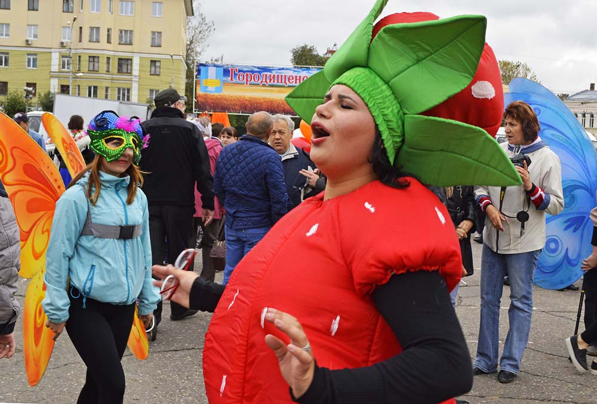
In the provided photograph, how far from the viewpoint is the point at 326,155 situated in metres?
1.78

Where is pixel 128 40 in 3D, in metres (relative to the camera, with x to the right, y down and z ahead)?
(-18.40, -17.46, 75.88)

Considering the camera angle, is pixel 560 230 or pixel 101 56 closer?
pixel 560 230

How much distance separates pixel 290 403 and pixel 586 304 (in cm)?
508

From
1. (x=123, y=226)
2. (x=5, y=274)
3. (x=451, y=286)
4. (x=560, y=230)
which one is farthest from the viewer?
(x=560, y=230)

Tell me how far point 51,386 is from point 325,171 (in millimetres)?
3729

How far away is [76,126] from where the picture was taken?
11953mm

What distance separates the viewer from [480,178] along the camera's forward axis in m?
1.72

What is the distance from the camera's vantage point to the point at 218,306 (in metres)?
1.93

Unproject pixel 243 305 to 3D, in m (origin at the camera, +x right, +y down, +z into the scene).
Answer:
(-0.14, 0.26, 1.78)

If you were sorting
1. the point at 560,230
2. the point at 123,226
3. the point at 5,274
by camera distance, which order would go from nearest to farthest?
1. the point at 5,274
2. the point at 123,226
3. the point at 560,230

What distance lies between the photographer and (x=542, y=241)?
17.1 ft

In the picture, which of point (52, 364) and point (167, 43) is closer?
point (52, 364)

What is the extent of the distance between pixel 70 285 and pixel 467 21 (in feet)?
8.40

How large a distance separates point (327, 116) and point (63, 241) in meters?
2.09

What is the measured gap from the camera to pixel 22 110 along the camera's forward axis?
164 ft

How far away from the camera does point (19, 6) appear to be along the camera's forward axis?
75938 millimetres

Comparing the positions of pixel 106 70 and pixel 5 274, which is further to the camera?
pixel 106 70

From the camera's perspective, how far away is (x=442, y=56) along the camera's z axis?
173 centimetres

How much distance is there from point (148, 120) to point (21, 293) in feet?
8.78

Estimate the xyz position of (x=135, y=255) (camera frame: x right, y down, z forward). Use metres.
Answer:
(-0.86, 0.28, 3.71)

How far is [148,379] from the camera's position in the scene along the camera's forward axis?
16.5 ft

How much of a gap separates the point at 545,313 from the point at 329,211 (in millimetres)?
6607
